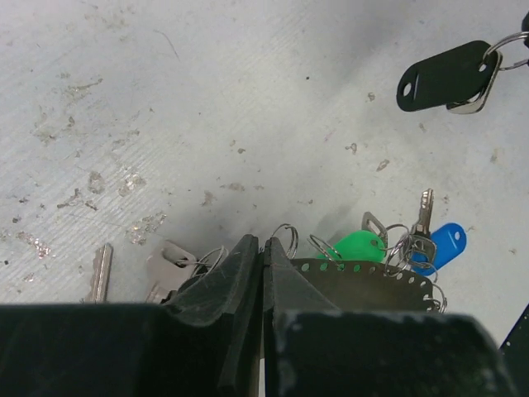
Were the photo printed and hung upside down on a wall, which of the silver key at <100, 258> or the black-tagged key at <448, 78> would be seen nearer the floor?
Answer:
The black-tagged key
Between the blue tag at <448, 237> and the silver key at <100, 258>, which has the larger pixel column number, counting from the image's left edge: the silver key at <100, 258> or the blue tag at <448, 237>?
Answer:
The blue tag
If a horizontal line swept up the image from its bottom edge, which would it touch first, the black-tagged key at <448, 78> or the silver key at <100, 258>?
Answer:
The silver key
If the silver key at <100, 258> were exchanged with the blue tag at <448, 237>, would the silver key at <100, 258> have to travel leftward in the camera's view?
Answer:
No
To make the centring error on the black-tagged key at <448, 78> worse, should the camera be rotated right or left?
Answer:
Left
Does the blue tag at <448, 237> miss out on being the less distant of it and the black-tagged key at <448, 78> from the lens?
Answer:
Yes
